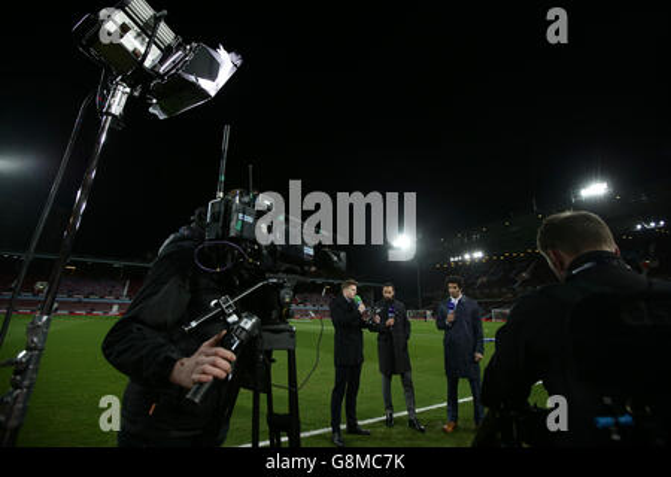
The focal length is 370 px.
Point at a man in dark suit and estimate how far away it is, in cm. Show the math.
Location: (346, 358)
Edges: (342, 446), (349, 280)
Size in the image = sqrt((349 - 342)^2 + (446 - 280)^2) = 166 px
Real size: about 199.0 cm
Distance = focal length * real size / size in the image = 370 * 199.0 / 166 = 443.6 cm
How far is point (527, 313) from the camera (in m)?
1.83
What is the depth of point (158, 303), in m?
1.64
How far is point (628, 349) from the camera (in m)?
1.47
